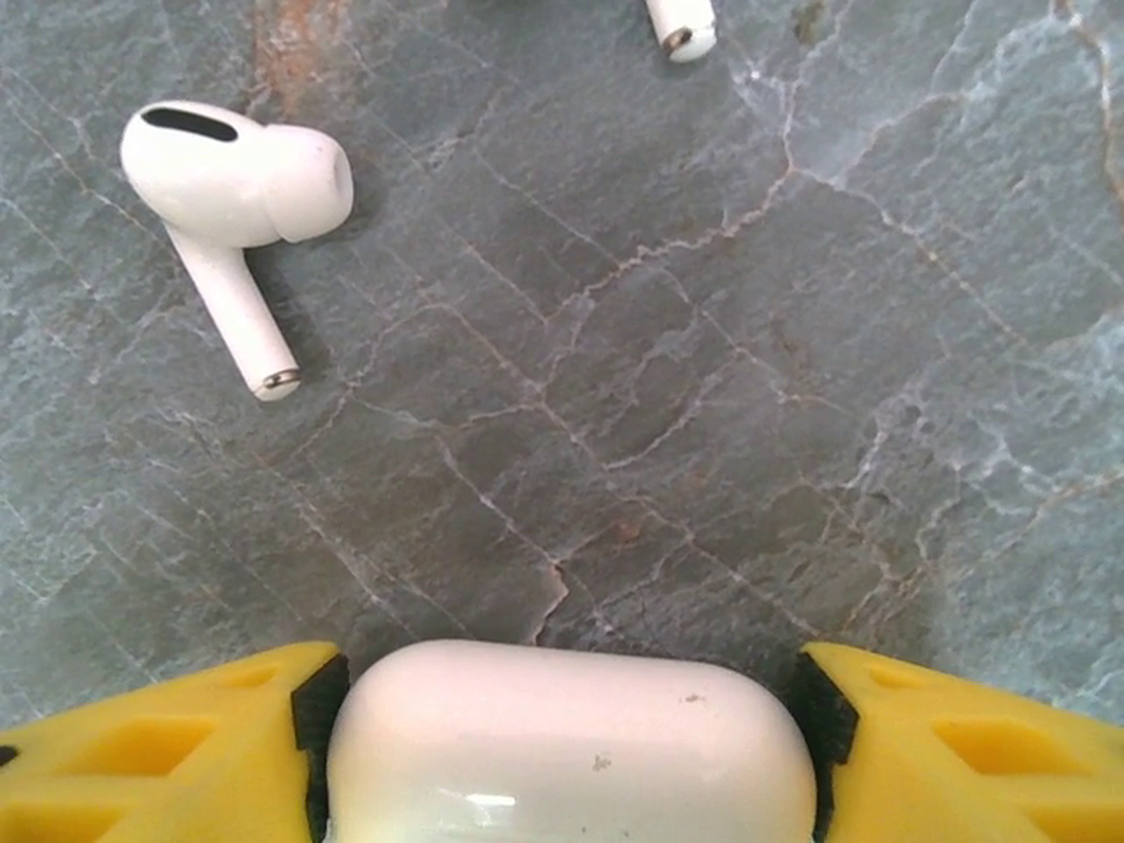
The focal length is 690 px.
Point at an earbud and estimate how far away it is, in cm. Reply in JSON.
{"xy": [232, 183], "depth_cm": 7.1}
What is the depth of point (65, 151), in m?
0.084
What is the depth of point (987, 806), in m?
0.055
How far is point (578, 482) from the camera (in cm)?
8.9
